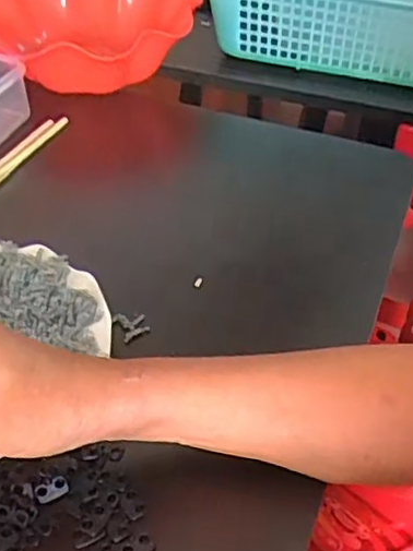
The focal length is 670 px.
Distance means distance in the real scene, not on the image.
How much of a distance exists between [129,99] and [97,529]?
1.540ft

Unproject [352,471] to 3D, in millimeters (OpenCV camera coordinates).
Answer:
(80, 108, 351)

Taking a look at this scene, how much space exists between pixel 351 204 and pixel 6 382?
37.5 centimetres

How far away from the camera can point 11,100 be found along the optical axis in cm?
68.5

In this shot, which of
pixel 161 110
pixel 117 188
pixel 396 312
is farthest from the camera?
pixel 396 312

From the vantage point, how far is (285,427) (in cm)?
34.4

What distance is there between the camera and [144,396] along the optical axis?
0.323 metres

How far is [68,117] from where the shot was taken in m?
0.668

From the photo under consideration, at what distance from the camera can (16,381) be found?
303mm

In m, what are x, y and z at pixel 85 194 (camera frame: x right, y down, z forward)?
(-0.105, -0.068, 0.611)

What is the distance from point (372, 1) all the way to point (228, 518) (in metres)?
0.497

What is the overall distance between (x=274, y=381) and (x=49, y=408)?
11.5cm

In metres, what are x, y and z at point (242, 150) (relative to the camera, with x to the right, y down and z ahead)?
(0.035, -0.117, 0.655)

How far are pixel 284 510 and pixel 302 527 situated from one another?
0.014 metres

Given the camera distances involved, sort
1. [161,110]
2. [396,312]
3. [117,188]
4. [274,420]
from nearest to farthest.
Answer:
[274,420]
[117,188]
[161,110]
[396,312]

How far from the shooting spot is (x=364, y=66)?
0.705 m

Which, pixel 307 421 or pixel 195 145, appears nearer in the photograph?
pixel 307 421

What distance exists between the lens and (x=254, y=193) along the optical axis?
0.607 metres

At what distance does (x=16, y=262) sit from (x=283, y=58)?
1.309ft

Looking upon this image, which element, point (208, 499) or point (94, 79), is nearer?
point (208, 499)

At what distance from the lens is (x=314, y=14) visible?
2.260 ft

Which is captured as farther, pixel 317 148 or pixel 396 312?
pixel 396 312

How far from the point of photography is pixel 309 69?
2.410 ft
